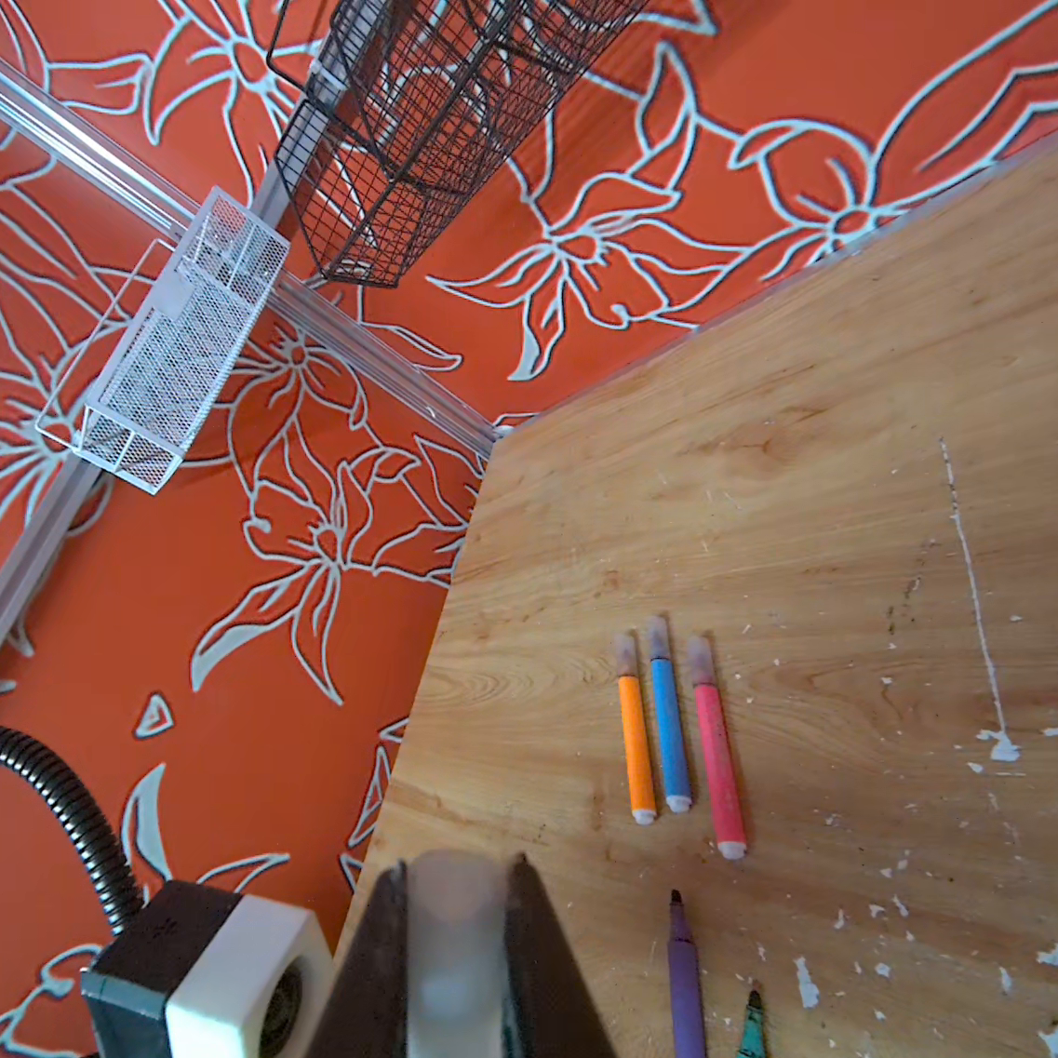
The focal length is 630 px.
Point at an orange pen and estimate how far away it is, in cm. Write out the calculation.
Location: (642, 796)
Edge pixels: (621, 634), (646, 823)
Apparent span = √((646 - 621)² + (823 - 634)²) = 191 px
Real span ≈ 13.7 cm
Distance = focal length × real span / apparent span = 630 × 13.7 / 191 = 45.2 cm
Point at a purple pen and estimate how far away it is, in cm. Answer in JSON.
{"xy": [686, 967], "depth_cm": 34.6}
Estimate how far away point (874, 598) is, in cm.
36.1
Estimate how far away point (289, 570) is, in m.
0.74
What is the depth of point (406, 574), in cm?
82.9
